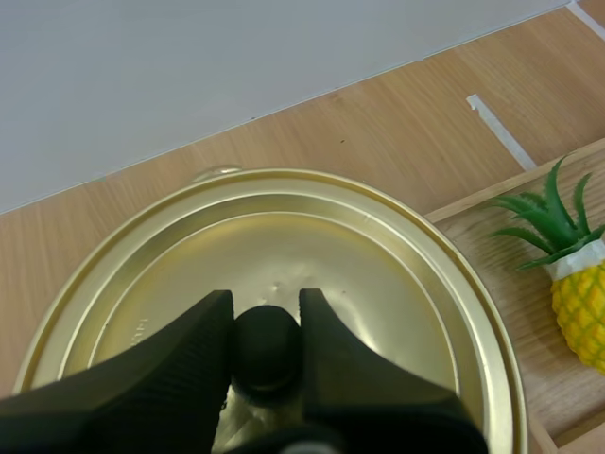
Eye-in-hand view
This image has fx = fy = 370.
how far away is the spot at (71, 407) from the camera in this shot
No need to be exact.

6 centimetres or so.

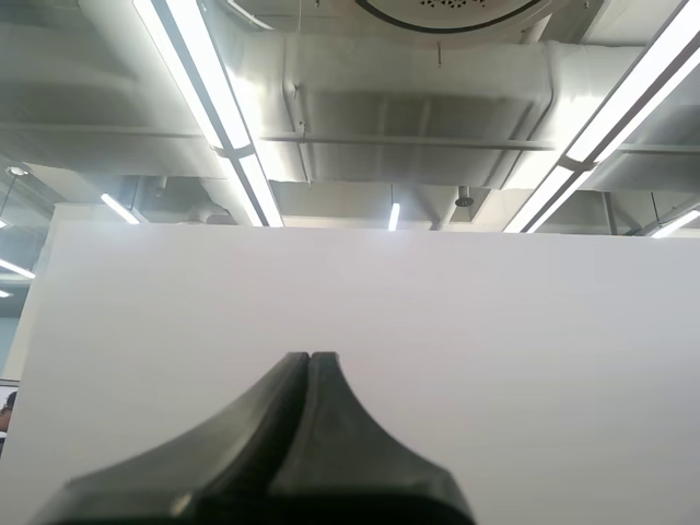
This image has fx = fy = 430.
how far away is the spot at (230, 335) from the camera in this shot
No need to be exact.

63 centimetres or so.

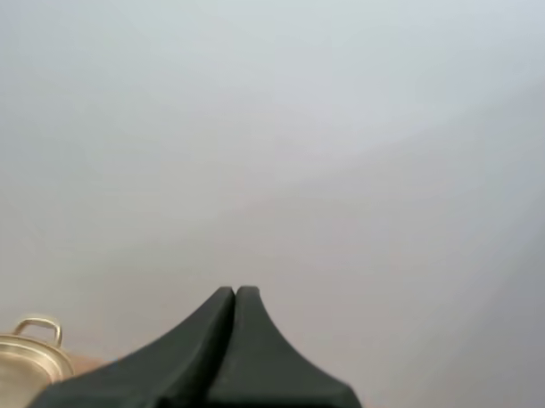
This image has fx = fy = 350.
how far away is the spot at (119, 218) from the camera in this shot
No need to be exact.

48 centimetres or so.

